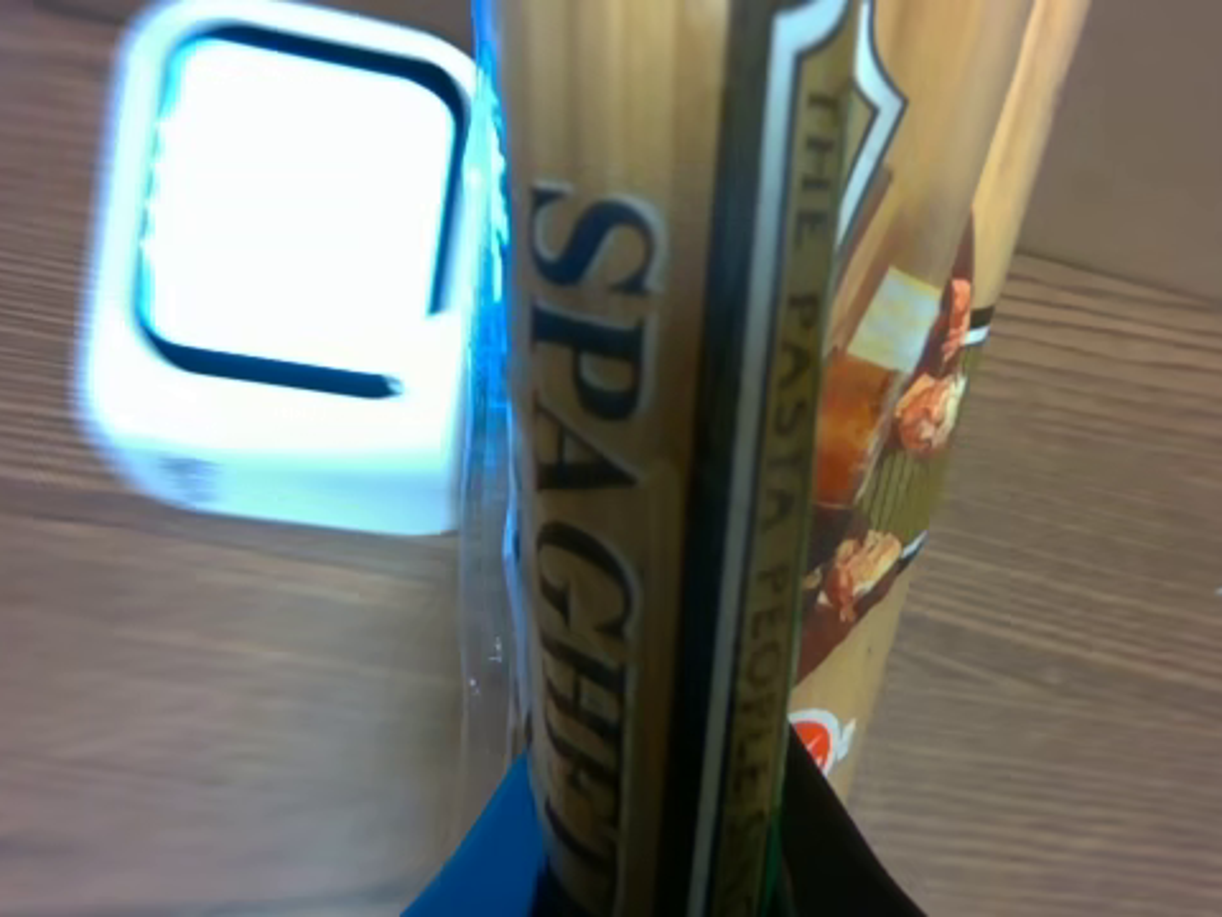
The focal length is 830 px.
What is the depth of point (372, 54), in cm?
20.5
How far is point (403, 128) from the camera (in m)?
0.21
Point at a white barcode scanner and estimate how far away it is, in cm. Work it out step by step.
Pixel: (268, 383)
Opposite edges: (94, 243), (471, 281)
Size in pixels = √((471 - 94)² + (281 - 243)²) = 379 px
Real size ≈ 9.1 cm
Depth = focal length · real size / size in pixels = 830 · 9.1 / 379 = 19.9 cm
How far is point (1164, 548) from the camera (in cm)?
31.0
